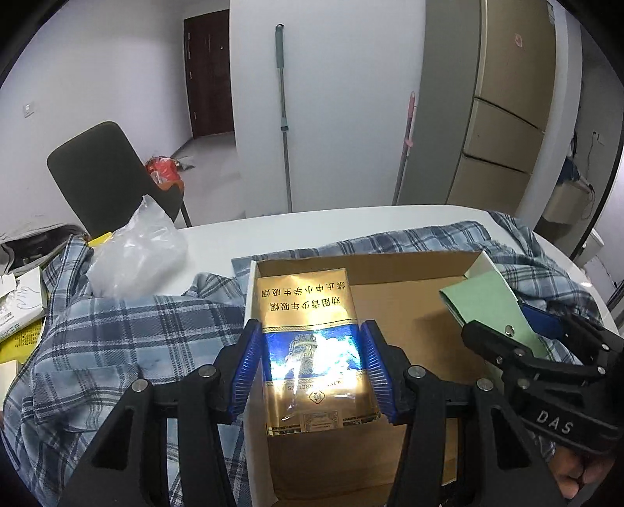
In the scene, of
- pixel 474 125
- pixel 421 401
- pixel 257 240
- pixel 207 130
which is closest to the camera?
pixel 421 401

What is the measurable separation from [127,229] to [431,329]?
0.334 meters

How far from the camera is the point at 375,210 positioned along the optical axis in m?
0.346

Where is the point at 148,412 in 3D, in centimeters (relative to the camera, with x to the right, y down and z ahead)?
(-5.2, 4.7, 5.2)

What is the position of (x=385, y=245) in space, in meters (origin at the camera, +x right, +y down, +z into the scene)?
(0.089, -0.022, 0.278)

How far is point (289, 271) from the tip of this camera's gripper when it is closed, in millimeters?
80

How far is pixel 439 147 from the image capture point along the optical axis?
901mm

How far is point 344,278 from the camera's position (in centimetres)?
13.3

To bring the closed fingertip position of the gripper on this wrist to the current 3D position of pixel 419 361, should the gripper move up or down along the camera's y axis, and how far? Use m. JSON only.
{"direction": "down", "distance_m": 0.047}

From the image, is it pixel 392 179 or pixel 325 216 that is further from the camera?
pixel 392 179

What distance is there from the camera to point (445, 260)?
0.220 m

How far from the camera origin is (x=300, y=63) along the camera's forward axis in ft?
2.716

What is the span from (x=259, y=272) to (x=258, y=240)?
3.99 inches

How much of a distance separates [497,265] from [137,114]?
289.9 centimetres

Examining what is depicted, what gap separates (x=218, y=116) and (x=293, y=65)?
114.43 inches

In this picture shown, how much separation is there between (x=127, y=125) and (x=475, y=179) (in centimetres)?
275.6

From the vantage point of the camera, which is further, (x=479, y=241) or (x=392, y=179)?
(x=392, y=179)

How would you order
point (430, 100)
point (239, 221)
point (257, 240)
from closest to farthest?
point (257, 240) < point (239, 221) < point (430, 100)

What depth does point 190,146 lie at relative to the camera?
293.3 cm

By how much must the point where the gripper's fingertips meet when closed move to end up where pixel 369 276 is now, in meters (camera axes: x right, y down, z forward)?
(0.054, -0.022, 0.091)

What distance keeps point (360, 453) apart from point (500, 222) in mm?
448

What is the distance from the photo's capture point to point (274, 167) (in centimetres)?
119.4

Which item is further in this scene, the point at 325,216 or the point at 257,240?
the point at 325,216

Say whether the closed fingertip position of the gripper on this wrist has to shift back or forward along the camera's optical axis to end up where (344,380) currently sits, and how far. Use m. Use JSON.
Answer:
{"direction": "back", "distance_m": 0.025}

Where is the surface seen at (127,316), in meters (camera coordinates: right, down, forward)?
(-0.143, 0.042, 0.142)

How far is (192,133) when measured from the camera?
10.273ft

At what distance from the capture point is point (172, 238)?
25.0cm
